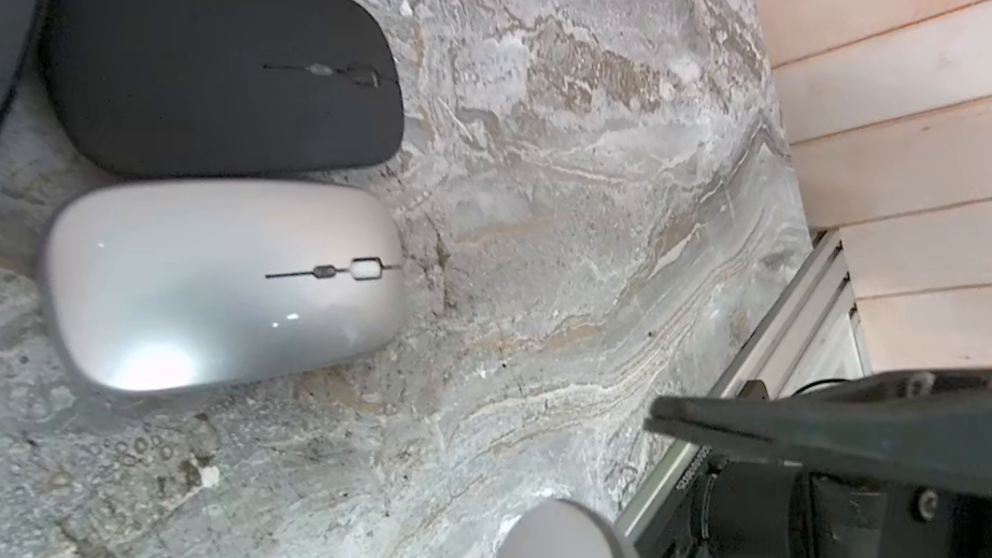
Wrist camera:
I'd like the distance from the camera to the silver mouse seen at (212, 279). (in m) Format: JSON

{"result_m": 0.208}

